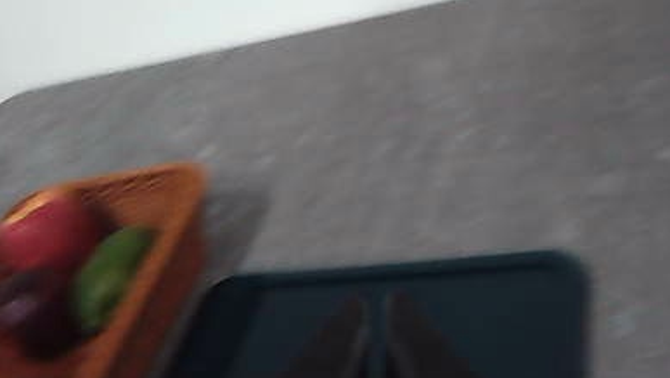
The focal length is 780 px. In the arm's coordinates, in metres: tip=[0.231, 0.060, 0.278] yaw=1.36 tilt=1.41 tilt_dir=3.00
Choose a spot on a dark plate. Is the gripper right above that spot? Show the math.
Dark plate: pixel (497, 326)
Where the gripper would land: below the image
Offset right in the image ≈ -0.027 m
Offset up in the image ≈ 0.228 m
Image right, in the arm's axes = (cos(yaw), sin(yaw)) = (cos(1.36), sin(1.36)) = (0.209, 0.978)
Image up, in the arm's axes = (-sin(yaw), cos(yaw)) = (-0.978, 0.209)
Move = offset right × image right + offset up × image up = -0.027 × (0.209, 0.978) + 0.228 × (-0.978, 0.209) = (-0.229, 0.021) m
New position = tip + move = (0.231, 0.060) + (-0.229, 0.021) = (0.002, 0.081) m
Distance to move = √((-0.229)² + 0.021²) = 0.230 m
Lined up (within 0.02 m)? 0.230 ≥ 0.02, so no
